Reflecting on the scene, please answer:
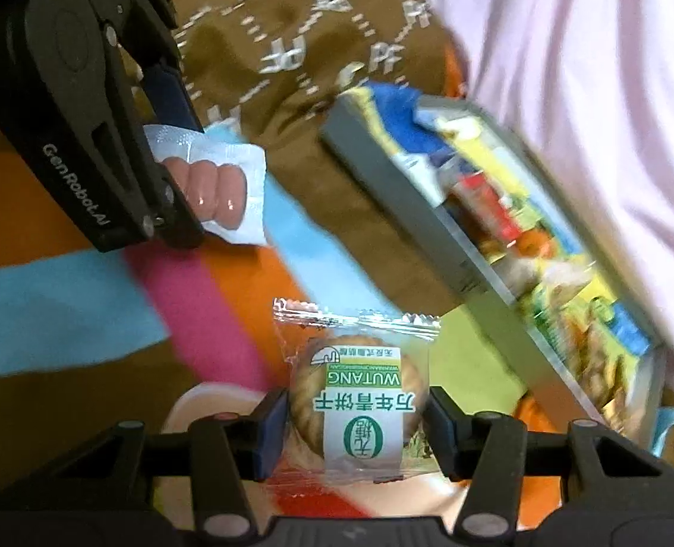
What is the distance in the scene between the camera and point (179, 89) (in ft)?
0.622

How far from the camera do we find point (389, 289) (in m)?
0.272

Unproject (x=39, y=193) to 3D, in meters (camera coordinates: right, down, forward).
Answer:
(-0.164, -0.046, 0.201)

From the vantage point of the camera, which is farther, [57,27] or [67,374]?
[67,374]

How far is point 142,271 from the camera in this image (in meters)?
0.220

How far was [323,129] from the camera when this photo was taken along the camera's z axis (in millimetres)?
330

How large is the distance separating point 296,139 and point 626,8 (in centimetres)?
43.2

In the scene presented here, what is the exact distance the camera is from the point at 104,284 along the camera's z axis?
203 mm

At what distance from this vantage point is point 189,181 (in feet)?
0.657

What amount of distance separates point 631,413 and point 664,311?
5.13 inches

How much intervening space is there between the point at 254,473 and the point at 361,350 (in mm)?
59

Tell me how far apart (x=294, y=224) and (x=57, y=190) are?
18.5 centimetres

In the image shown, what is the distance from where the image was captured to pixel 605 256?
16.28 inches

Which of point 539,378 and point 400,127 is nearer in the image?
point 539,378

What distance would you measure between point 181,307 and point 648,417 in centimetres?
36.0

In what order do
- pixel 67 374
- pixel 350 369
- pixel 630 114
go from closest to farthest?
1. pixel 350 369
2. pixel 67 374
3. pixel 630 114

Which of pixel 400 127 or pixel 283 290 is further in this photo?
pixel 400 127

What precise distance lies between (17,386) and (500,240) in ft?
0.943

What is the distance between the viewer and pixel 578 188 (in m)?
0.412

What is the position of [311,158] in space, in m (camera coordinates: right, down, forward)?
(-0.020, -0.089, 0.336)

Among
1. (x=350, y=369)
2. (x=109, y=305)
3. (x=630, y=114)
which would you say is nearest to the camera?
(x=350, y=369)

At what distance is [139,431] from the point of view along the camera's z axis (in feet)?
0.279

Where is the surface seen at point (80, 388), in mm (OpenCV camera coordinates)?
(-113, 49, 165)
